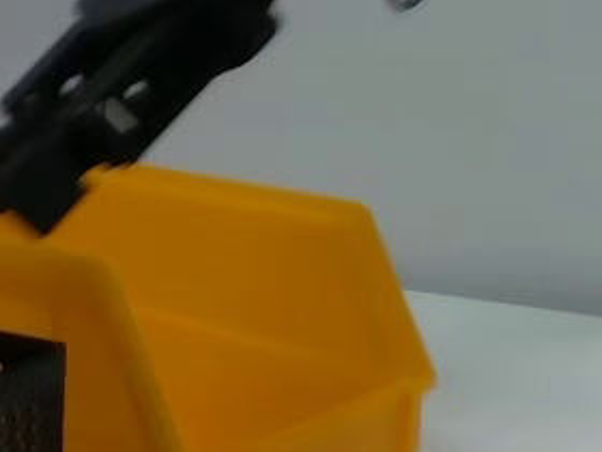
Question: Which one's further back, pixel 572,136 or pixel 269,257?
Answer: pixel 572,136

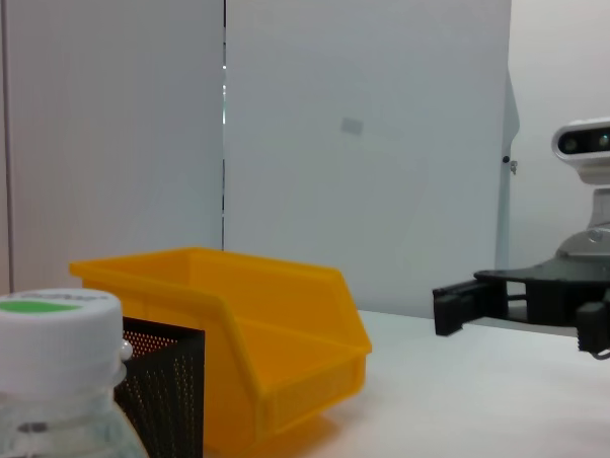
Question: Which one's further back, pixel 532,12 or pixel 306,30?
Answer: pixel 532,12

